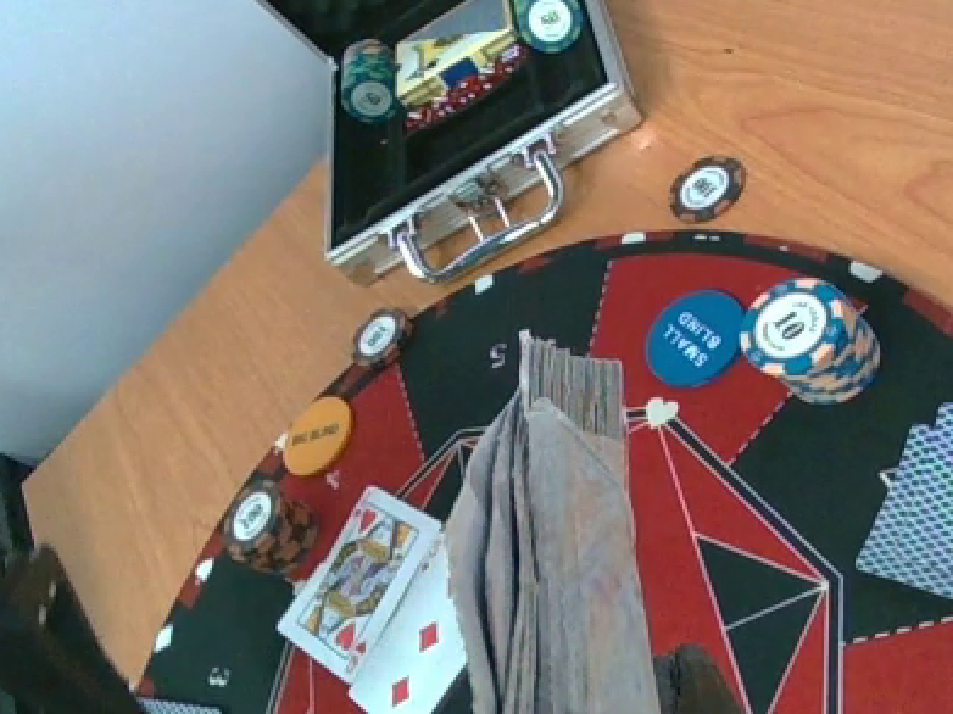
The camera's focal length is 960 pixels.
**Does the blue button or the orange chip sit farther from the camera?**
The farther one is the orange chip.

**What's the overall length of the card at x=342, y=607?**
84 mm or so.

